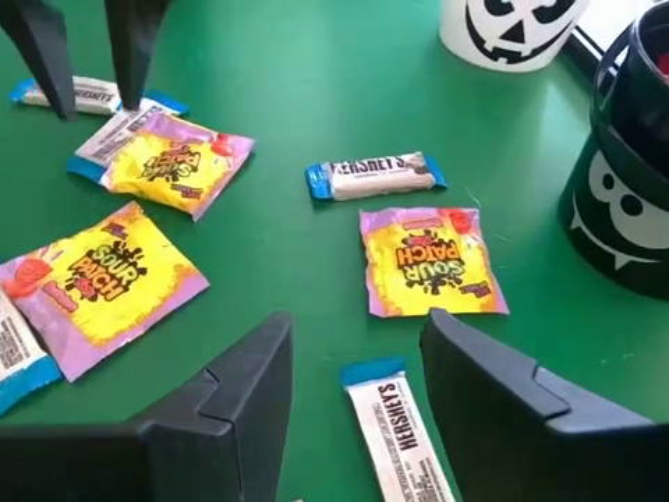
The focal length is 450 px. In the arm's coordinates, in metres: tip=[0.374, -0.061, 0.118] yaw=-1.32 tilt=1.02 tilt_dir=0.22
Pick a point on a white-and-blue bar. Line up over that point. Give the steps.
White-and-blue bar: at (390, 432)
Spot straight below the gripper: (329, 456)
Offset right in the picture ~ 0.027 m
Offset up in the picture ~ 0.009 m
Picture right, in the arm's axes = (cos(yaw), sin(yaw)) = (cos(-1.32), sin(-1.32)) = (0.248, -0.969)
Picture up, in the arm's axes = (-sin(yaw), cos(yaw)) = (0.969, 0.248)
Move = offset right * picture right + offset up * picture up = 0.027 * (0.248, -0.969) + 0.009 * (0.969, 0.248) = (0.015, -0.024) m
Goal = tip + move = (0.374, -0.061) + (0.015, -0.024) = (0.389, -0.085) m
Length of the move = sqrt(0.015**2 + (-0.024)**2) = 0.028 m
Lined up before the move (within 0.02 m)? 0.028 >= 0.02, so no
